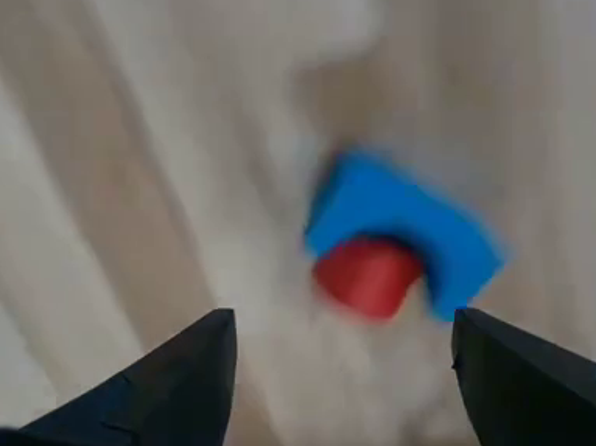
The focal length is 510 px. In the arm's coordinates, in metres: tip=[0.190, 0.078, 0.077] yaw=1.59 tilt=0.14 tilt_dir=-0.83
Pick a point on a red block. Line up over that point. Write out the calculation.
Red block: pixel (369, 277)
Going straight down, the gripper lands at: (354, 220)
Error right in the image ≈ 0.007 m
Error up in the image ≈ -0.023 m
Image right, in the arm's axes = (cos(yaw), sin(yaw)) = (cos(1.59), sin(1.59)) = (-0.019, 1.000)
Image up, in the arm's axes = (-sin(yaw), cos(yaw)) = (-1.000, -0.019)
Move = error right × image right + error up × image up = 0.007 × (-0.019, 1.000) + (-0.023) × (-1.000, -0.019) = (0.023, 0.007) m
New position = tip + move = (0.190, 0.078) + (0.023, 0.007) = (0.213, 0.085) m
Length of the move = √(0.023² + 0.007²) = 0.024 m
Lined up already (within 0.02 m)? 0.024 ≥ 0.02, so no
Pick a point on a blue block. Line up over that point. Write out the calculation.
Blue block: pixel (419, 227)
Going straight down, the gripper lands at: (354, 220)
Error right in the image ≈ 0.021 m
Error up in the image ≈ -0.002 m
Image right, in the arm's axes = (cos(yaw), sin(yaw)) = (cos(1.59), sin(1.59)) = (-0.019, 1.000)
Image up, in the arm's axes = (-sin(yaw), cos(yaw)) = (-1.000, -0.019)
Move = error right × image right + error up × image up = 0.021 × (-0.019, 1.000) + (-0.002) × (-1.000, -0.019) = (0.002, 0.021) m
New position = tip + move = (0.190, 0.078) + (0.002, 0.021) = (0.192, 0.099) m
Length of the move = √(0.002² + 0.021²) = 0.021 m
Lined up already (within 0.02 m)? 0.021 ≥ 0.02, so no
